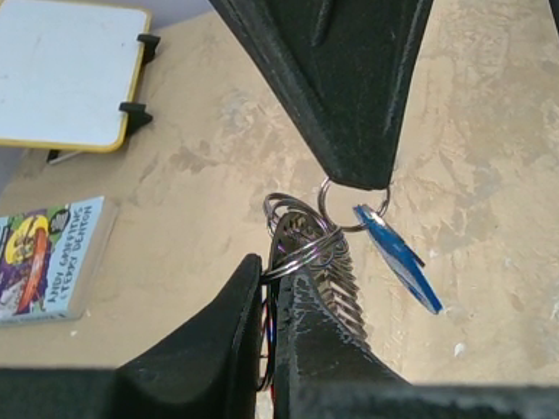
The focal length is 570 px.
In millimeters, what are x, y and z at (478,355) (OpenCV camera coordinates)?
(130, 95, 367)

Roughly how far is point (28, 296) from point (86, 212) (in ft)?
0.332

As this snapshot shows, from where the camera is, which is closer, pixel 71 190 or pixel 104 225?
pixel 104 225

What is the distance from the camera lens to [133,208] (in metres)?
0.620

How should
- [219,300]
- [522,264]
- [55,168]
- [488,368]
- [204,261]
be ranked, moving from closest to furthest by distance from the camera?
[219,300] < [488,368] < [522,264] < [204,261] < [55,168]

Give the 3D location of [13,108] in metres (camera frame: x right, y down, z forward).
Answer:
(-0.312, -0.120, 0.669)

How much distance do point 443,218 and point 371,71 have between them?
330 mm

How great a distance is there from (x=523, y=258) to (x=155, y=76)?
1.797 feet

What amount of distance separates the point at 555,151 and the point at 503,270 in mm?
109

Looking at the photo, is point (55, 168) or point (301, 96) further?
point (55, 168)

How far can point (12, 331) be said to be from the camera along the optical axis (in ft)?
1.952

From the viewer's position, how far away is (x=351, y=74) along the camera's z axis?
126mm

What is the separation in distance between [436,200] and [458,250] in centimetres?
5.0

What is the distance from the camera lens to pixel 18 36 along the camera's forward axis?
2.460 ft

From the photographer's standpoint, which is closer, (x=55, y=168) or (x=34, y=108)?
(x=34, y=108)

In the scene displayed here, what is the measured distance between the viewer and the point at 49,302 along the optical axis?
1.854ft

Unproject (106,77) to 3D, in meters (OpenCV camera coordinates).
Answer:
(-0.221, -0.169, 0.723)

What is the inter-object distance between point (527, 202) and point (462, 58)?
17.9cm

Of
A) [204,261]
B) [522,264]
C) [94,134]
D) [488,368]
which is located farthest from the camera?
[94,134]

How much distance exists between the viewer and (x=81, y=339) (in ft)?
1.784

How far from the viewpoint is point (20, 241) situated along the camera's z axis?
643mm

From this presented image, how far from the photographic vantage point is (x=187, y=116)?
0.673 metres

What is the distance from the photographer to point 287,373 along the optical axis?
79 mm
